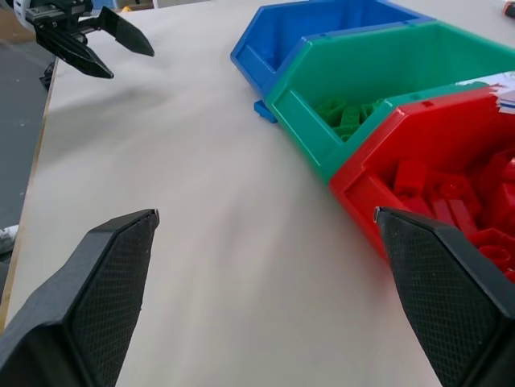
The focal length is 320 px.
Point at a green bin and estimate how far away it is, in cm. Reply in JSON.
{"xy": [414, 62], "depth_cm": 32.0}
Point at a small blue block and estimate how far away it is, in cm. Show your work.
Pixel: (260, 108)
Opposite edges: (255, 102), (270, 122)
Size in pixels = √((270 − 255)² + (122 − 102)²) = 25 px
Real size ≈ 2.6 cm
Distance from the camera = focal length × real size ÷ size in pixels = 320 × 2.6 ÷ 25 = 33.3 cm
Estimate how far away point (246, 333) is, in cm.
18.3
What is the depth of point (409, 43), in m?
0.305
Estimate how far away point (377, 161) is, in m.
0.210
